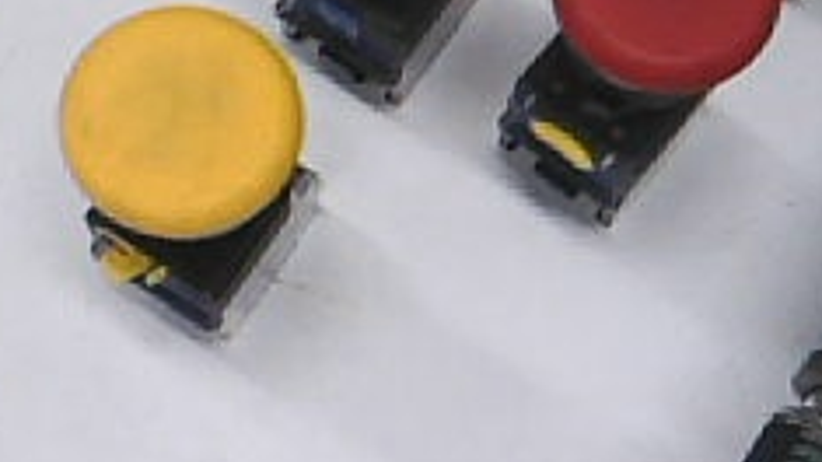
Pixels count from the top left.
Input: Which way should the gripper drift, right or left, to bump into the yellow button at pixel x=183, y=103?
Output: Left.
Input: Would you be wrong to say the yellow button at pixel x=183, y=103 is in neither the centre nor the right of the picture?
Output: No.
